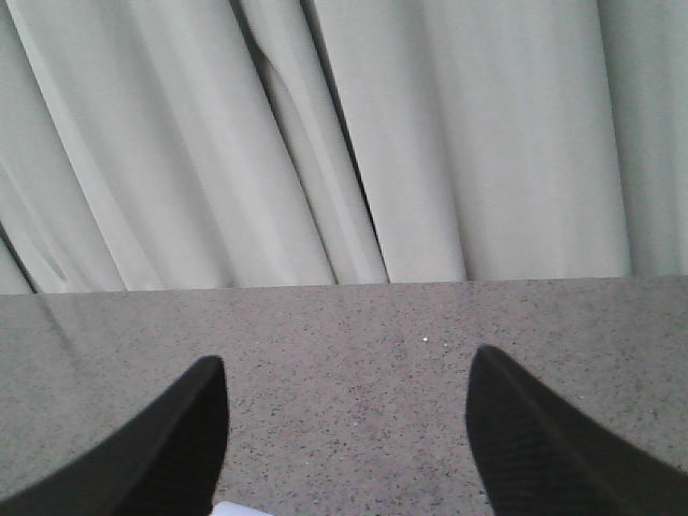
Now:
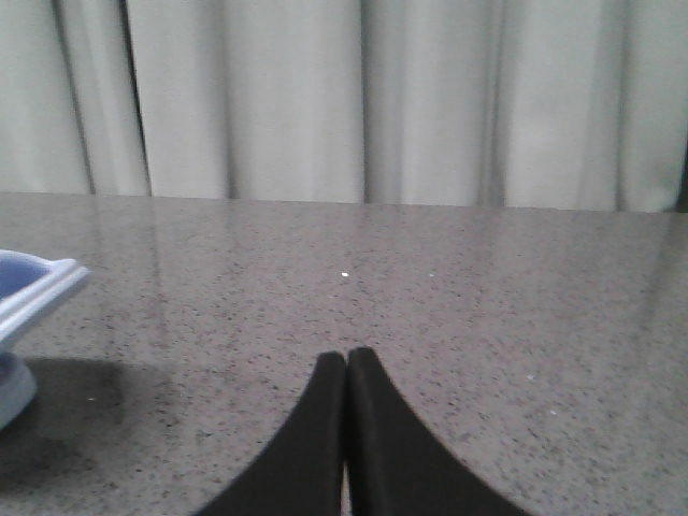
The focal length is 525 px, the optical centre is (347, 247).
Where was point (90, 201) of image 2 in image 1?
[338, 297]
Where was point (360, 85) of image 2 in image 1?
[619, 146]
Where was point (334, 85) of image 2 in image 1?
[586, 155]
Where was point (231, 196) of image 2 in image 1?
[470, 274]
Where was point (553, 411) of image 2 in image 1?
out of view
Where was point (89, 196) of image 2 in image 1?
[335, 288]
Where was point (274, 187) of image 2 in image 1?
[517, 262]
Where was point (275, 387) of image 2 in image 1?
out of view
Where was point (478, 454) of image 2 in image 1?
out of view
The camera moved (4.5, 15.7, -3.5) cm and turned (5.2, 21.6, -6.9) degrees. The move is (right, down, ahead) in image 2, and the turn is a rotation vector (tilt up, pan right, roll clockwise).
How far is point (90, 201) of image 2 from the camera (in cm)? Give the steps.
Same point in image 1: (338, 297)
Lens distortion: small
Without the rotation = (338, 297) rotated by (-5.2, -21.6, 6.9) degrees = (117, 338)
Parallax in y = 338 - 201 = 137 px
Pixels from centre = 338 - 247 = 91 px
Depth = (focal length · move down - pixels from centre · move ahead) / parallax = (525 · 15.7 - 91 · (-3.5)) / 137 = (8242.5 - (-318.5)) / 137 = 8561 / 137 = 62.5 cm
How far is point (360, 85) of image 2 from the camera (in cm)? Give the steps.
Same point in image 1: (619, 146)
Lens distortion: small
Without the rotation = (619, 146) rotated by (-5.2, -21.6, 6.9) degrees = (405, 222)
Parallax in y = 222 - 85 = 137 px
Pixels from centre = 222 - 247 = -25 px
Depth = (focal length · move down - pixels from centre · move ahead) / parallax = (525 · 15.7 - (-25) · (-3.5)) / 137 = (8242.5 - 87.5) / 137 = 8155 / 137 = 59.5 cm
